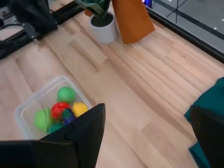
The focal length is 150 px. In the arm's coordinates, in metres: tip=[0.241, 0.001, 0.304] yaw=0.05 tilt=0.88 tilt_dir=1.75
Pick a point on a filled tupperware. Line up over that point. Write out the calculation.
Filled tupperware: pixel (23, 110)
Going straight down, the gripper lands at: (155, 154)
Offset right in the picture ≈ -0.356 m
Offset up in the picture ≈ 0.109 m
Picture right, in the arm's axes = (cos(yaw), sin(yaw)) = (cos(0.05), sin(0.05)) = (0.999, 0.050)
Picture up, in the arm's axes = (-sin(yaw), cos(yaw)) = (-0.050, 0.999)
Move = offset right × picture right + offset up × picture up = -0.356 × (0.999, 0.050) + 0.109 × (-0.050, 0.999) = (-0.361, 0.091) m
New position = tip + move = (0.241, 0.001) + (-0.361, 0.091) = (-0.120, 0.092) m
Length of the move = √((-0.361)² + 0.091²) = 0.372 m
Lined up before moving (within 0.02 m)? 0.372 ≥ 0.02, so no
